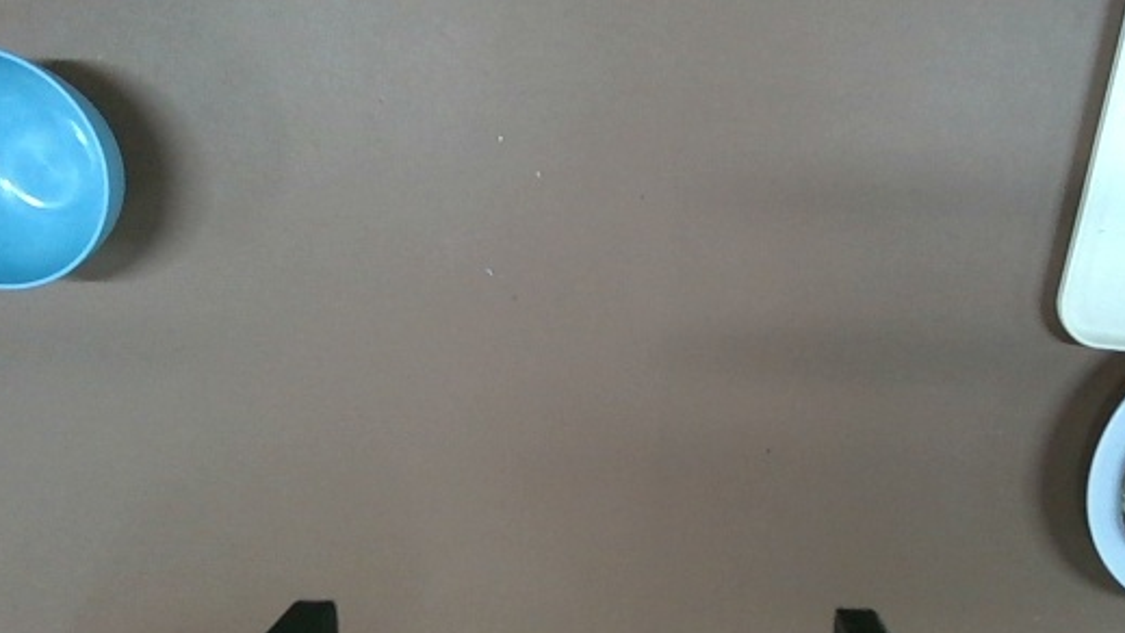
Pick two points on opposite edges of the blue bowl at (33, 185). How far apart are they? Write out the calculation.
True span ~ 12.8 cm
Opposite edges: (32, 63), (32, 285)
Apparent span = 285 - 63 = 222 px
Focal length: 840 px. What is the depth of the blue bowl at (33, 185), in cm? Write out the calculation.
Depth = focal length * true span / apparent span = 840 * 12.8 / 222 = 48.4 cm
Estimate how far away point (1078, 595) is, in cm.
63.0
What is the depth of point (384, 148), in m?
0.53
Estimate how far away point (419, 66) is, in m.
0.52
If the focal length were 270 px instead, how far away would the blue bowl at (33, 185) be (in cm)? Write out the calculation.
Depth = focal length * true span / apparent span = 270 * 12.8 / 222 = 15.6 cm
